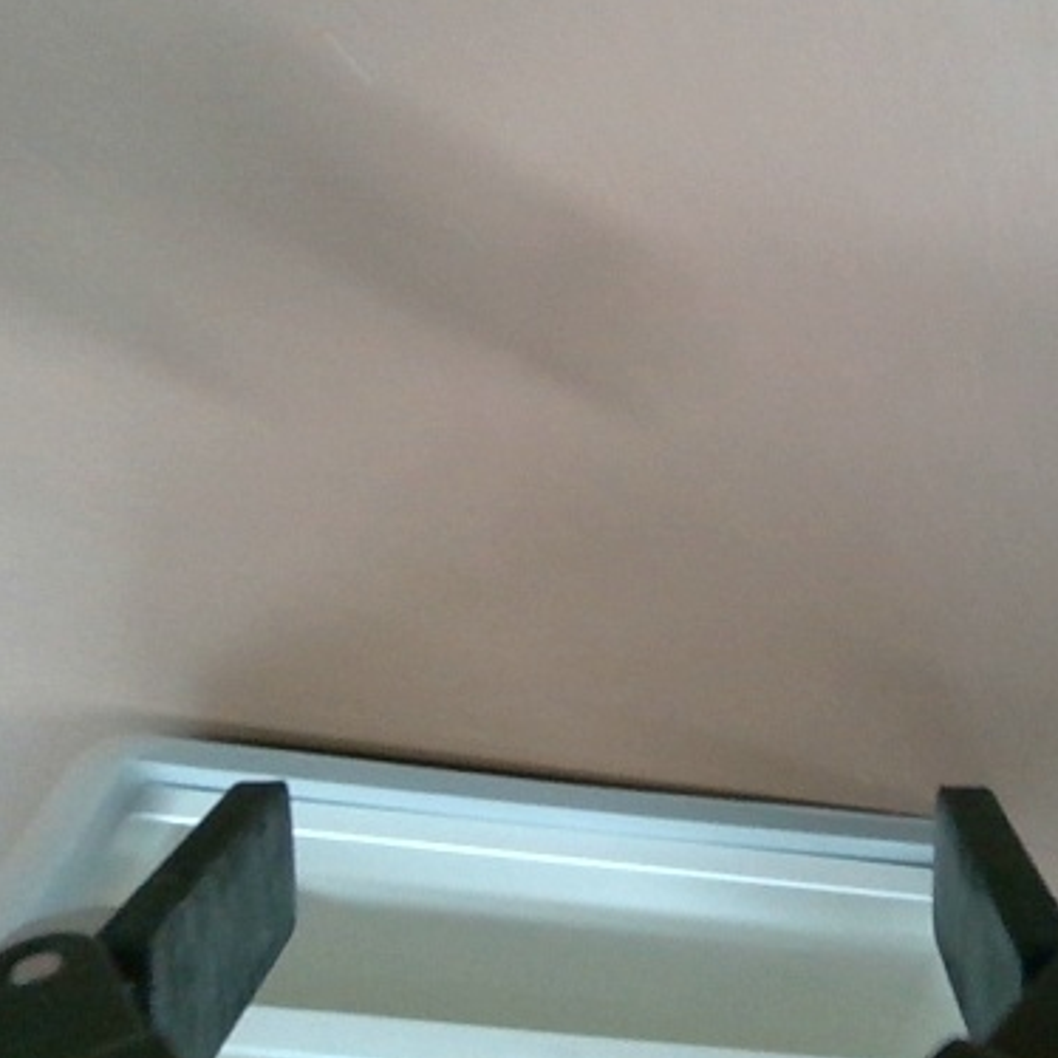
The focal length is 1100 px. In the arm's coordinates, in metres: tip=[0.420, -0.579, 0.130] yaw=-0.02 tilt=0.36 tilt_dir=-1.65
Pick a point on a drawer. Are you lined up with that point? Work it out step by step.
Drawer: at (589, 875)
Where the gripper would land: (653, 440)
Offset right in the image ≈ -0.022 m
Offset up in the image ≈ -0.136 m
Image right, in the arm's axes = (cos(yaw), sin(yaw)) = (cos(-0.02), sin(-0.02)) = (1.000, -0.020)
Image up, in the arm's axes = (-sin(yaw), cos(yaw)) = (0.020, 1.000)
Move = offset right × image right + offset up × image up = -0.022 × (1.000, -0.020) + (-0.136) × (0.020, 1.000) = (-0.025, -0.136) m
New position = tip + move = (0.420, -0.579) + (-0.025, -0.136) = (0.395, -0.715) m
Length of the move = √((-0.025)² + (-0.136)²) = 0.138 m
Lined up (within 0.02 m)? 0.138 ≥ 0.02, so no
